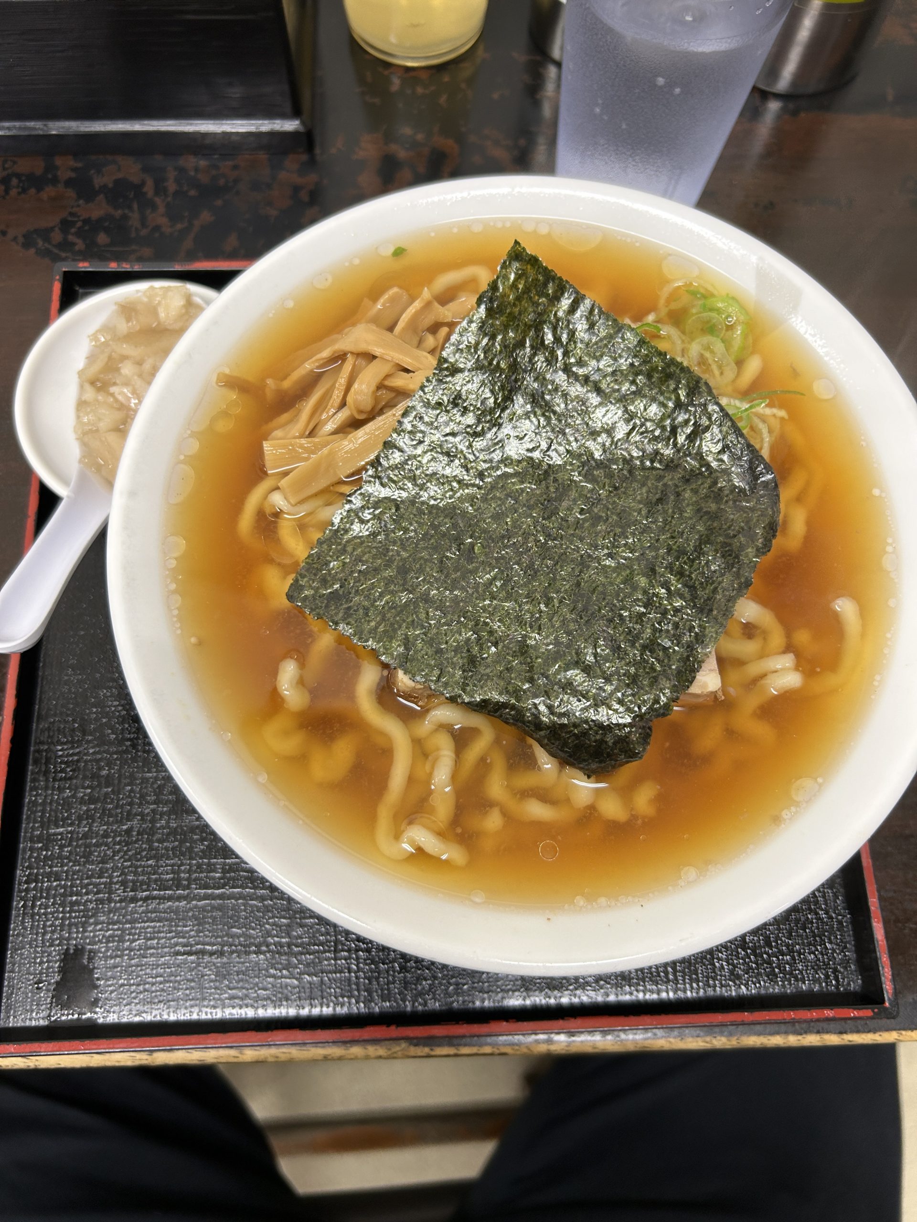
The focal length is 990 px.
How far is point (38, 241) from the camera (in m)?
0.36
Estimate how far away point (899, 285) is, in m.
0.36
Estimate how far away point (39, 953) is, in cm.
26.8
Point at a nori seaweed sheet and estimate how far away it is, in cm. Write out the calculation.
Position in the image: (549, 524)
Edges: (509, 719), (593, 301)
Span in the image = sqrt((593 - 509)^2 + (719 - 301)^2) = 426 px
Real span ≈ 10.2 cm
Depth = focal length * real span / span in the image = 990 * 10.2 / 426 = 23.7 cm
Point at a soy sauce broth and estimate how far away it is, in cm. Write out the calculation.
Position in the image: (685, 784)
Edges: (176, 505), (866, 700)
Span in the image = sqrt((866 - 176)^2 + (700 - 505)^2) = 717 px
Real span ≈ 18.7 cm
Depth = focal length * real span / span in the image = 990 * 18.7 / 717 = 25.8 cm
